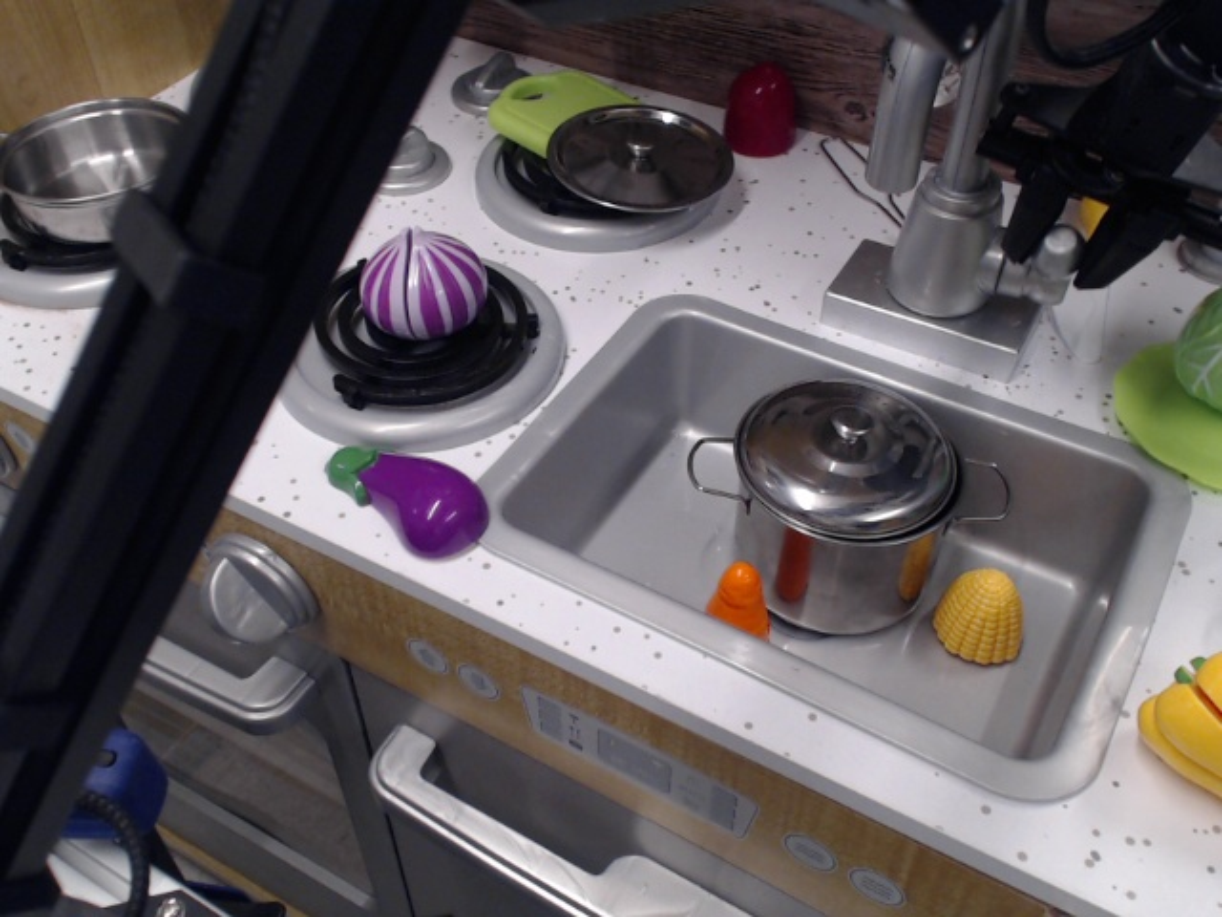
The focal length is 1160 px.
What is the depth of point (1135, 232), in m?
0.436
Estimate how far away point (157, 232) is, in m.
0.159
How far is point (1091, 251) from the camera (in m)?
0.473
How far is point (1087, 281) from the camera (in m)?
0.465
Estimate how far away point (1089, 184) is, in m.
0.437
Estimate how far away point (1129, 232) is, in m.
0.437
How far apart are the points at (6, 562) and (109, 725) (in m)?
0.030
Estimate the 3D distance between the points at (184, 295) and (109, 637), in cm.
5.5
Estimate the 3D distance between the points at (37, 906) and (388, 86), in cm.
14.2
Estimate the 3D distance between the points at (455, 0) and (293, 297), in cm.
4.5
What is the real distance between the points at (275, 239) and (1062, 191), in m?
0.357
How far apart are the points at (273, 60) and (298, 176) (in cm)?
1.5
